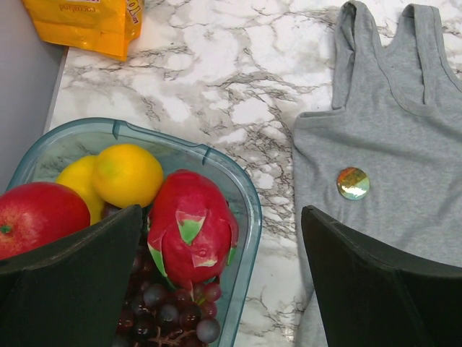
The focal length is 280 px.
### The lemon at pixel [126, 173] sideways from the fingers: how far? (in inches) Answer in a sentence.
Laterally, the lemon at pixel [126, 173] lies away from the gripper tips by 3.7 inches to the left.

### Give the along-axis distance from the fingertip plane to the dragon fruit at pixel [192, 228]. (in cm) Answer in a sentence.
Ignoring sideways offset, the dragon fruit at pixel [192, 228] is ahead of the fingertips along the gripper's pointing direction by 5.1 centimetres.

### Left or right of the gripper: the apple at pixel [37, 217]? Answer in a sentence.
To reach the apple at pixel [37, 217], the hand has to go left.

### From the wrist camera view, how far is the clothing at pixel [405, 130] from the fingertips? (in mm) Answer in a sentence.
From the fingertips, the distance to the clothing at pixel [405, 130] comes to 368 millimetres.

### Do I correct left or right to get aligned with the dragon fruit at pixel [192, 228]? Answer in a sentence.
Aligning the TCP with the dragon fruit at pixel [192, 228] requires a shift to the left.

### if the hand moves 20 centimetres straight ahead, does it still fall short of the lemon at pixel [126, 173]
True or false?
false

